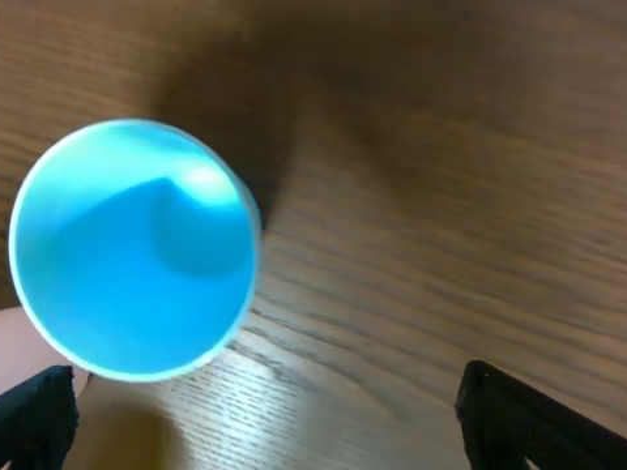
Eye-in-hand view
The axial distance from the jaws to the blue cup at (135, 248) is 9.8 cm.
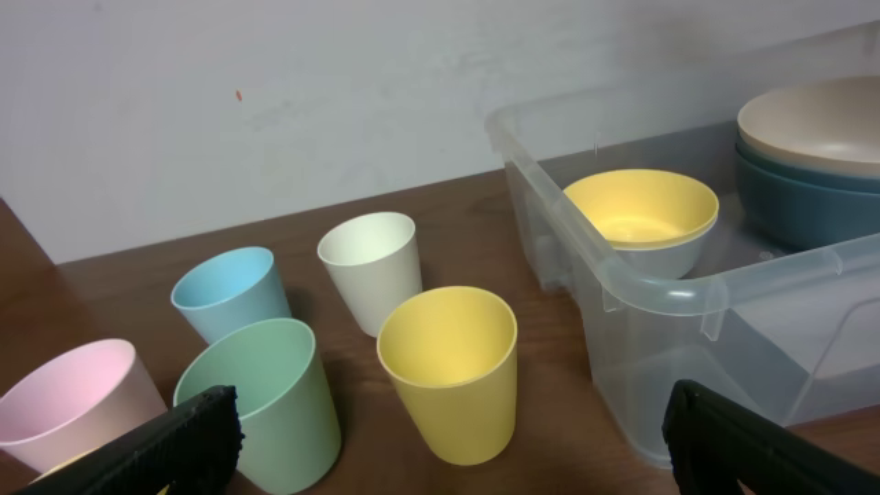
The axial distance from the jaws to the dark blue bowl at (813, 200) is 21.5 cm.
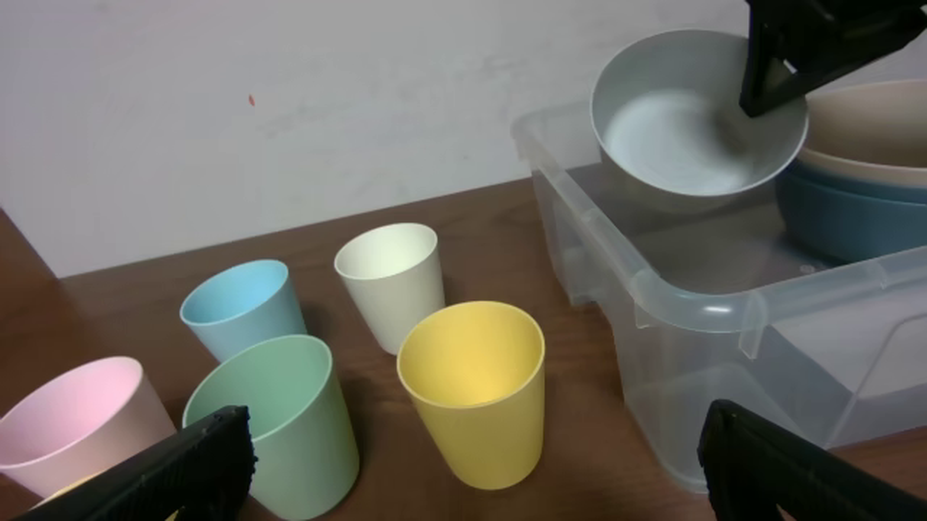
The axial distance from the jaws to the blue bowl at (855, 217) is 21.6 cm.
